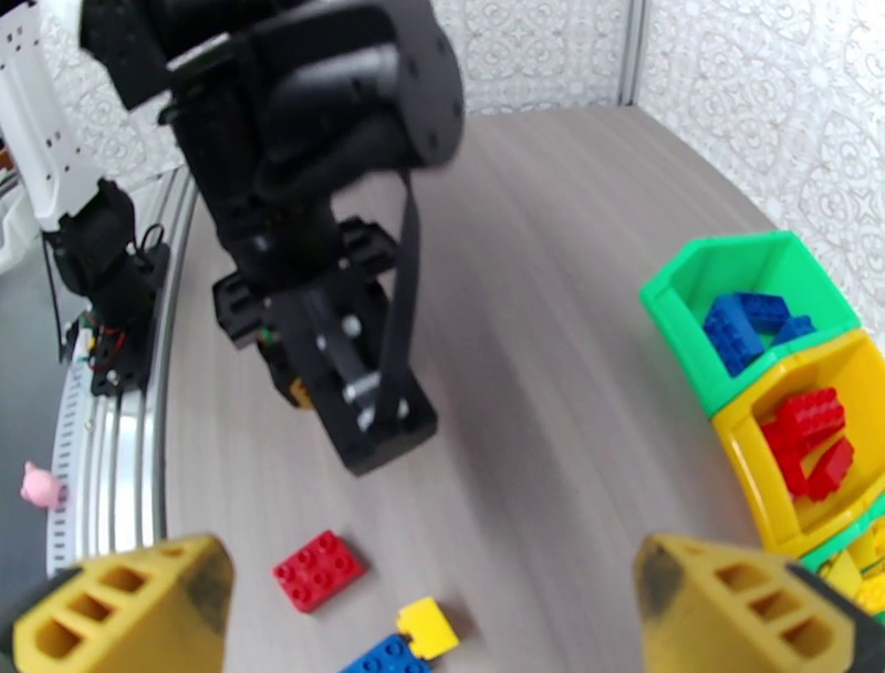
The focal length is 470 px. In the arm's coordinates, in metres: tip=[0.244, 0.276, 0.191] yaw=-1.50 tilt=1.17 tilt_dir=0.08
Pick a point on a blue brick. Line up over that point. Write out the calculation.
Blue brick: at (387, 656)
Going straight down, the gripper lands at: (455, 626)
Offset right in the image ~ -0.037 m
Offset up in the image ~ -0.020 m
Image right, in the arm's axes = (cos(yaw), sin(yaw)) = (cos(-1.50), sin(-1.50)) = (0.071, -0.997)
Image up, in the arm's axes = (-sin(yaw), cos(yaw)) = (0.997, 0.071)
Move = offset right * image right + offset up * image up = -0.037 * (0.071, -0.997) + (-0.020) * (0.997, 0.071) = (-0.023, 0.035) m
New position = tip + move = (0.244, 0.276) + (-0.023, 0.035) = (0.221, 0.311) m
Distance to move = sqrt((-0.023)**2 + 0.035**2) = 0.042 m
Lined up before moving (within 0.02 m)? 0.042 >= 0.02, so no
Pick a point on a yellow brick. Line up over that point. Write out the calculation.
Yellow brick: at (429, 625)
Going straight down, the gripper lands at: (455, 626)
Offset right in the image ~ -0.013 m
Offset up in the image ~ -0.001 m
Image right, in the arm's axes = (cos(yaw), sin(yaw)) = (cos(-1.50), sin(-1.50)) = (0.071, -0.997)
Image up, in the arm's axes = (-sin(yaw), cos(yaw)) = (0.997, 0.071)
Move = offset right * image right + offset up * image up = -0.013 * (0.071, -0.997) + (-0.001) * (0.997, 0.071) = (-0.002, 0.013) m
New position = tip + move = (0.244, 0.276) + (-0.002, 0.013) = (0.242, 0.289) m
Distance to move = sqrt((-0.002)**2 + 0.013**2) = 0.013 m
Lined up before moving (within 0.02 m)? 0.013 < 0.02, so yes
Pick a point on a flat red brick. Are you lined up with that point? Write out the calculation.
Flat red brick: at (318, 569)
Going straight down, the gripper lands at: (455, 626)
Offset right in the image ~ -0.079 m
Offset up in the image ~ 0.032 m
Image right, in the arm's axes = (cos(yaw), sin(yaw)) = (cos(-1.50), sin(-1.50)) = (0.071, -0.997)
Image up, in the arm's axes = (-sin(yaw), cos(yaw)) = (0.997, 0.071)
Move = offset right * image right + offset up * image up = -0.079 * (0.071, -0.997) + 0.032 * (0.997, 0.071) = (0.026, 0.081) m
New position = tip + move = (0.244, 0.276) + (0.026, 0.081) = (0.270, 0.357) m
Distance to move = sqrt(0.026**2 + 0.081**2) = 0.085 m
Lined up (within 0.02 m)? 0.085 >= 0.02, so no
